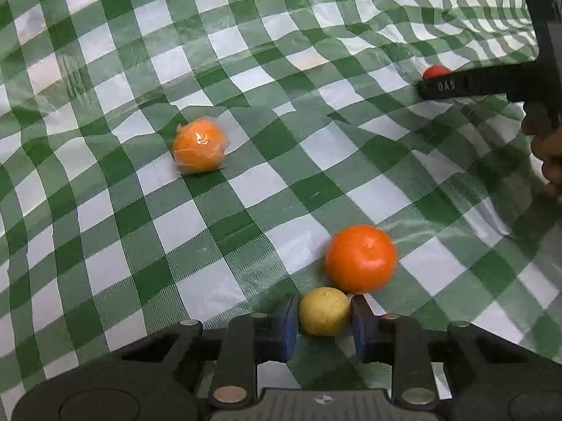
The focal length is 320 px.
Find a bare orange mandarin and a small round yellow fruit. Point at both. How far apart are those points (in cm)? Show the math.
Bare orange mandarin: at (361, 258), depth ≈ 16.0 cm
Small round yellow fruit: at (324, 310), depth ≈ 14.2 cm
Gap across the image ≈ 2.9 cm
Depth gap = 16.0 - 14.2 = 1.8 cm
Straight-line distance = sqrt(gap across the image^2 + depth gap^2) = sqrt(2.9^2 + 1.8^2) = 3.4 cm
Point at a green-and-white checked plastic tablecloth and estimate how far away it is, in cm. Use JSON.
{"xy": [292, 178], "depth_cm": 21.7}
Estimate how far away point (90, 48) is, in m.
0.202
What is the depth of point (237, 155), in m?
0.229
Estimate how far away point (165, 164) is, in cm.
22.5
